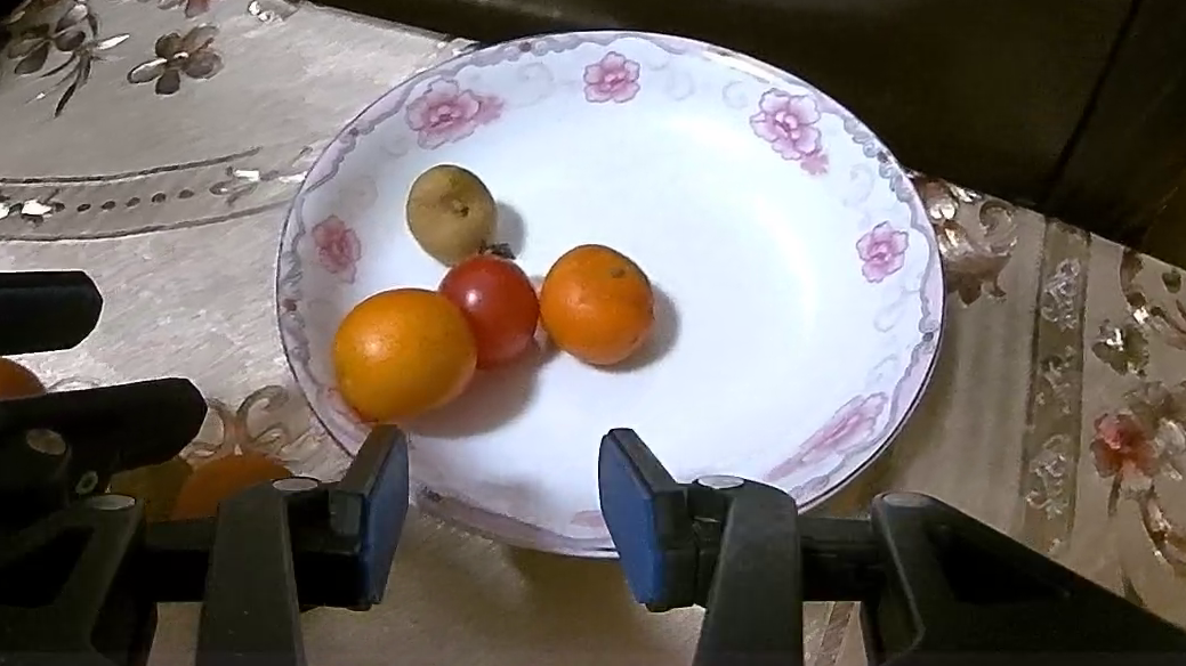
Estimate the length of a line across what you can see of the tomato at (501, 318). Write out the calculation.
Real size ≈ 2.9 cm
Endpoints: (470, 258), (521, 357)
Apparent size = √((521 − 470)² + (357 − 258)²) = 111 px
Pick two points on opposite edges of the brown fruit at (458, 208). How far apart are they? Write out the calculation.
Real size ≈ 2.6 cm
Endpoints: (413, 239), (487, 189)
Apparent size = √((487 − 413)² + (239 − 189)²) = 89 px
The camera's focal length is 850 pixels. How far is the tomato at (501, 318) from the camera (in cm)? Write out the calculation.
Depth = focal length × real size ÷ apparent size = 850 × 2.9 ÷ 111 = 22.2 cm
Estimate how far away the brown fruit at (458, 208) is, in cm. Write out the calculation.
Depth = focal length × real size ÷ apparent size = 850 × 2.6 ÷ 89 = 24.8 cm
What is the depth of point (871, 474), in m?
0.204
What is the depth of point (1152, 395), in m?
0.208
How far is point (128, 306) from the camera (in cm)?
25.4
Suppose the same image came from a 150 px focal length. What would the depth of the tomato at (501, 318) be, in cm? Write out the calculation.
Depth = focal length × real size ÷ apparent size = 150 × 2.9 ÷ 111 = 3.9 cm
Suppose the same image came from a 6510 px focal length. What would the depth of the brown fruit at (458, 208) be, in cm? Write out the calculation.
Depth = focal length × real size ÷ apparent size = 6510 × 2.6 ÷ 89 = 190.2 cm
